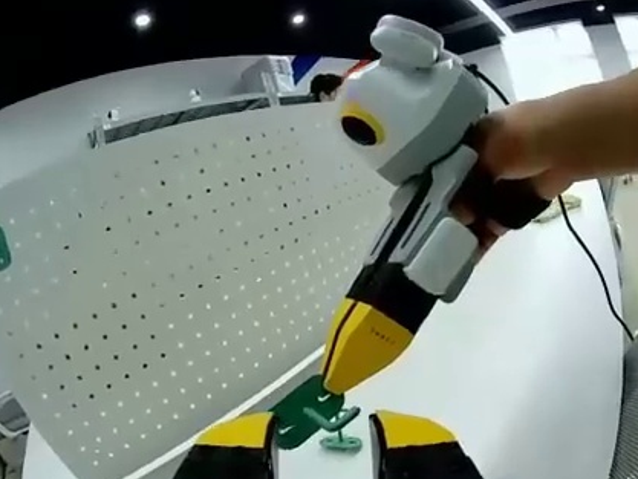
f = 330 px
Comparing the point at <514, 283> and the point at <390, 19>, the smaller distance from the camera belongs to the point at <390, 19>.
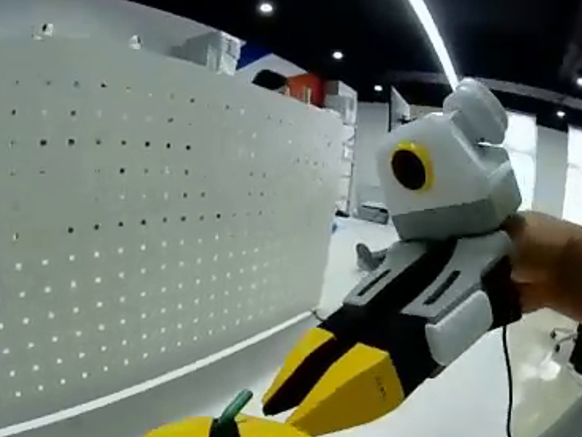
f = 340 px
Comparing the point at <41, 368> and the point at <408, 257>, the smaller distance from the camera belongs to the point at <408, 257>.
